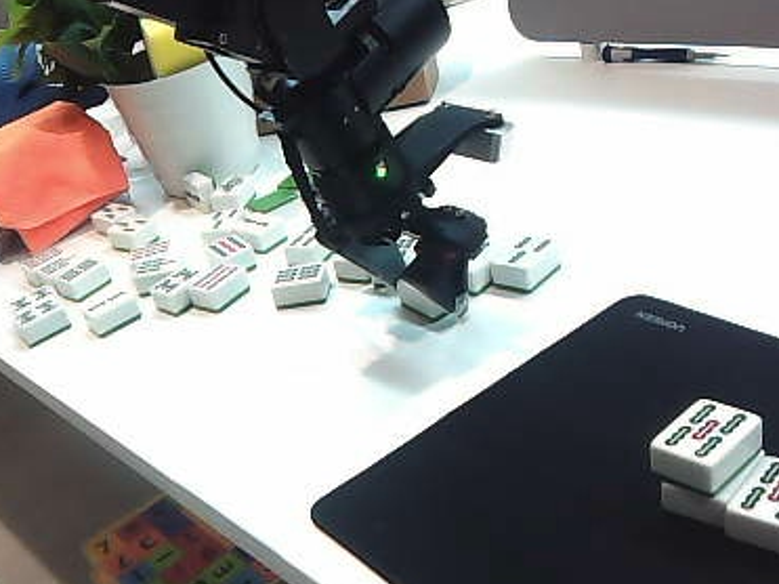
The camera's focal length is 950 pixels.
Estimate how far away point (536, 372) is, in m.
0.619
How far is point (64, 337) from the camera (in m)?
0.864
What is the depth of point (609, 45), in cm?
102.9
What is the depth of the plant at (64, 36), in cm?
89.9
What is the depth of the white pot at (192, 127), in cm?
97.8
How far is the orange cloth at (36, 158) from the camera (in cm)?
102.9
